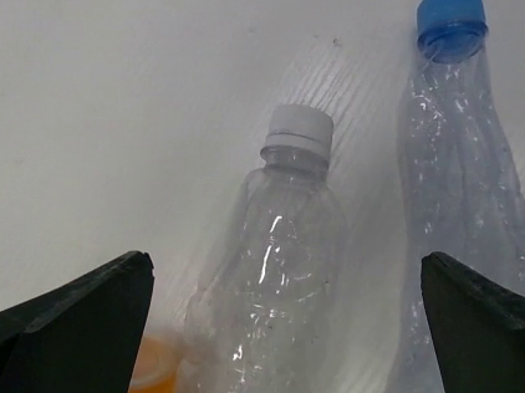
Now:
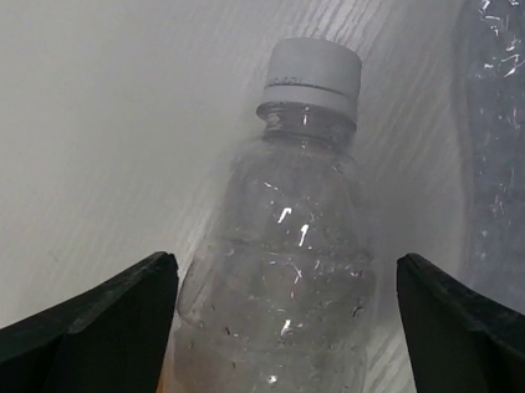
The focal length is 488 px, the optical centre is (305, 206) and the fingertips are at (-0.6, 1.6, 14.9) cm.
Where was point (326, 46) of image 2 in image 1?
[310, 110]
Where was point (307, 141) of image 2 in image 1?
[294, 174]
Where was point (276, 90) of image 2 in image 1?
[274, 137]
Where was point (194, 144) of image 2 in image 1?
[213, 178]
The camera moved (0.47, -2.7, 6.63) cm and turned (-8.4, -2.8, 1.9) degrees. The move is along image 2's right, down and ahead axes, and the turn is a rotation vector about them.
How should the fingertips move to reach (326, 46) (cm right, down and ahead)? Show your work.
Same point in image 1: (310, 110)
Lens distortion: small, but the point shifts too little to triangulate reliably
Estimated depth ≈ 15.3 cm
Right of the camera = (x - centre x) × depth / focal length = (326 - 305) × 15.3 / 488 = 0.7 cm
Down from the camera = (y - centre y) × depth / focal length = (46 - 206) × 15.3 / 488 = -5.0 cm
Offset = (right, down, depth) - fingertips = (0.7, -5.0, 15.3) - (-0.6, 1.6, 14.9) = (1.3, -6.6, 0.4) cm
Would the fingertips close on that exact spot? no
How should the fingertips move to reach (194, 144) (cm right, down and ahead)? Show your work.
Same point in image 1: (213, 178)
Lens distortion: small
Corrected for the turn = (213, 178) rotated by (8.4, 2.8, -1.9) degrees = (234, 108)
Parallax in x = 234 - 194 = 40 px
Pixels from centre = 234 - 305 = -71 px
Depth = (focal length × move right - pixels from centre × move ahead) / parallax = (488 × 0.47 - (-71) × 6.63) / 40 = (229.36 - (-470.73)) / 40 = 700.09 / 40 = 17.5 cm
Right of the camera = (x - centre x) × depth / focal length = (194 - 305) × 17.5 / 488 = -4.0 cm
Down from the camera = (y - centre y) × depth / focal length = (144 - 206) × 17.5 / 488 = -2.2 cm
Offset = (right, down, depth) - fingertips = (-4.0, -2.2, 17.5) - (-0.6, 1.6, 14.9) = (-3.4, -3.8, 2.6) cm
Would the fingertips close on that exact spot? no
